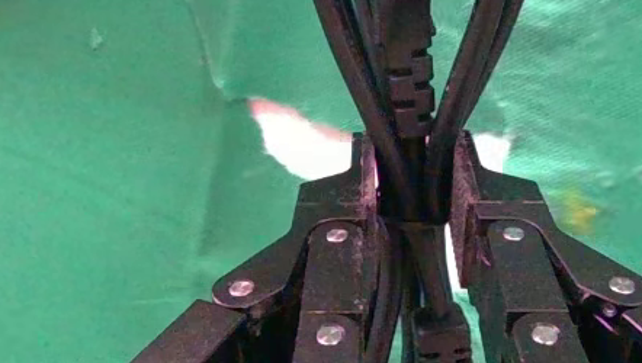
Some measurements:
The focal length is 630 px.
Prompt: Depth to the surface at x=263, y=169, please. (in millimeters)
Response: Around 265 mm.

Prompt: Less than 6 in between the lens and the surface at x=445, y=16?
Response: No

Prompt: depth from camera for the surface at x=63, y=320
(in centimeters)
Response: 33.0 cm.

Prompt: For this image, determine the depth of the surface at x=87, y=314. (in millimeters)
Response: I'd estimate 322 mm.

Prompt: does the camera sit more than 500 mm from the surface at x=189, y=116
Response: No

